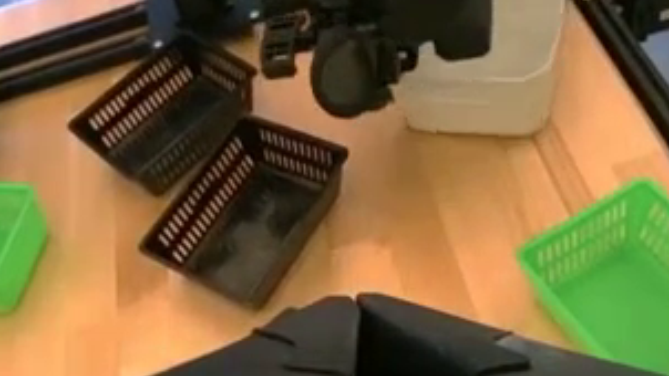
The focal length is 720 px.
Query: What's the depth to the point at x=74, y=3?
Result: Estimated at 88.0cm.
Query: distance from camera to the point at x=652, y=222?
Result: Its depth is about 54.3cm.
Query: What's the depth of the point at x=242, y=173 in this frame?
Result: I'd say 66.3cm.
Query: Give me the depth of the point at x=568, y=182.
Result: Approximately 62.1cm.
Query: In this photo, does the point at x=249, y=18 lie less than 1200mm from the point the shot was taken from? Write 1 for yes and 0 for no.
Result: 1
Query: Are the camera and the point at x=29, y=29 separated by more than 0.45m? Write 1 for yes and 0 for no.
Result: 1
